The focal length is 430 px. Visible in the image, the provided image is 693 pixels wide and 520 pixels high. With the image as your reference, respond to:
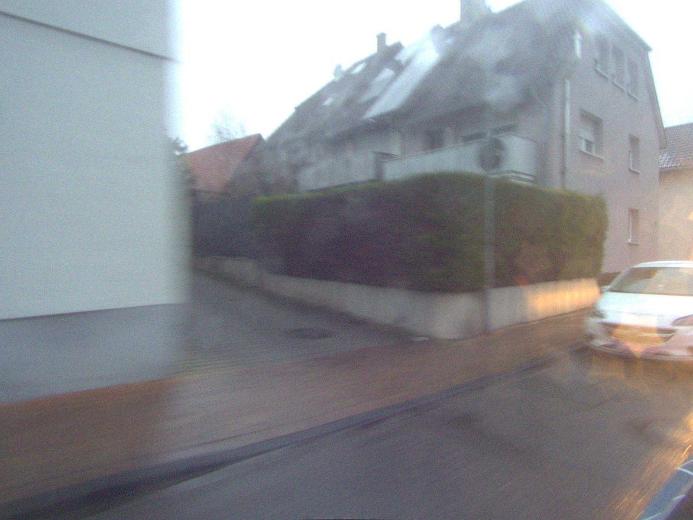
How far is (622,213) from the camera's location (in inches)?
614

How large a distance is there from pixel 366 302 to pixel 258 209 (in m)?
4.62

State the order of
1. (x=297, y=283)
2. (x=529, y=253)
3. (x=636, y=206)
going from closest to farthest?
(x=529, y=253)
(x=297, y=283)
(x=636, y=206)

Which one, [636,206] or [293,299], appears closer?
[293,299]

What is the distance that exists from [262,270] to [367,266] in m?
4.58

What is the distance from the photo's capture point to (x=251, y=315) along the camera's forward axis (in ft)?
27.5

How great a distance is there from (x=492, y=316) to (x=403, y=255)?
1.92 meters

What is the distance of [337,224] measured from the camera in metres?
9.44

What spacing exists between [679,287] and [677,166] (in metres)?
20.1

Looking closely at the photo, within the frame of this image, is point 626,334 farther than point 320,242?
No

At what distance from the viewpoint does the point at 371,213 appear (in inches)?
337

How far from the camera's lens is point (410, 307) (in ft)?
26.4

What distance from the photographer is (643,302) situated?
6353 mm

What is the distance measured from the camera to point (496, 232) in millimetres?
7785

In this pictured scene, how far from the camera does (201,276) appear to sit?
13.9 metres

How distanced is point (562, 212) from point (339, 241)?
4.91 m

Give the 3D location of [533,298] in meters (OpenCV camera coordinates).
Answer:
(3.95, 0.78, 9.12)

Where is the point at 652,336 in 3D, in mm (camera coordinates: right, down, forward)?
(4277, 1023, 6043)

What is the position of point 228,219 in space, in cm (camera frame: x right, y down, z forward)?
(-388, -125, 1403)

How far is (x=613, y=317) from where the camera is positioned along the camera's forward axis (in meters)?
6.38

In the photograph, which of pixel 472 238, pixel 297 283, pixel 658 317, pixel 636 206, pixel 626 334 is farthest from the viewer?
pixel 636 206

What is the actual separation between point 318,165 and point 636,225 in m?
13.1

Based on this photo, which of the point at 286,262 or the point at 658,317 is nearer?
the point at 658,317
